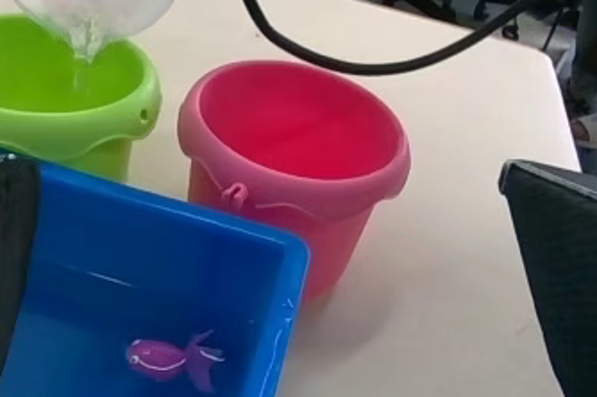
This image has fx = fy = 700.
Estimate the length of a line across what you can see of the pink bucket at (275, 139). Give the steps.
Actual span ≈ 11.2 cm
Opposite edges: (207, 73), (366, 228)
Span in the image = sqrt((366 - 207)^2 + (228 - 73)^2) = 222 px
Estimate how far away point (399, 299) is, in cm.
38.2
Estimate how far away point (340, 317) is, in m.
0.361
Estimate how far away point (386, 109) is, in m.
0.369
